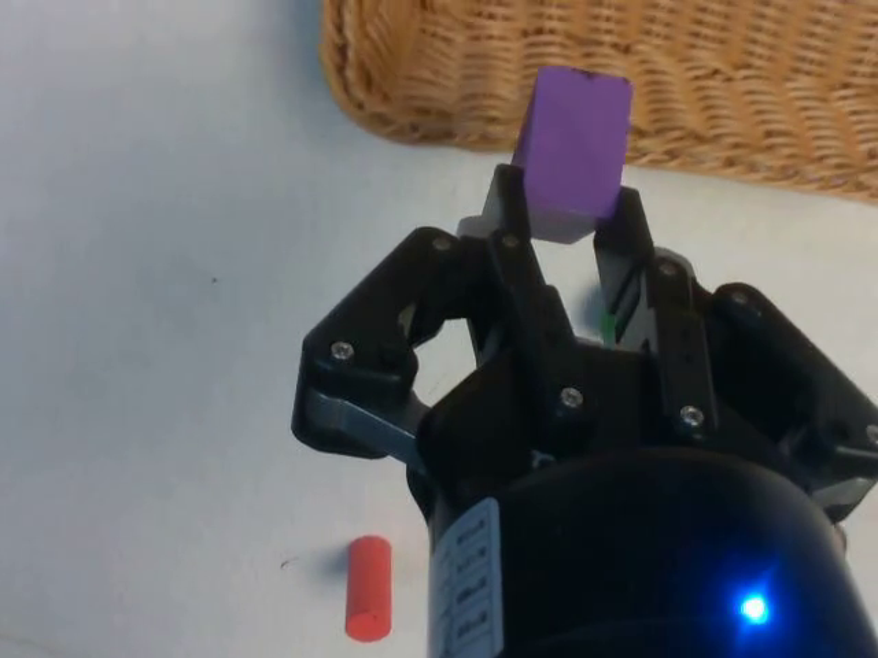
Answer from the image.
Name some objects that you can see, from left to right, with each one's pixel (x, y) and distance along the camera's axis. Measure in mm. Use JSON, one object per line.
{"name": "red cylinder", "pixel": [369, 575], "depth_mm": 517}
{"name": "wicker basket", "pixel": [777, 92], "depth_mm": 357}

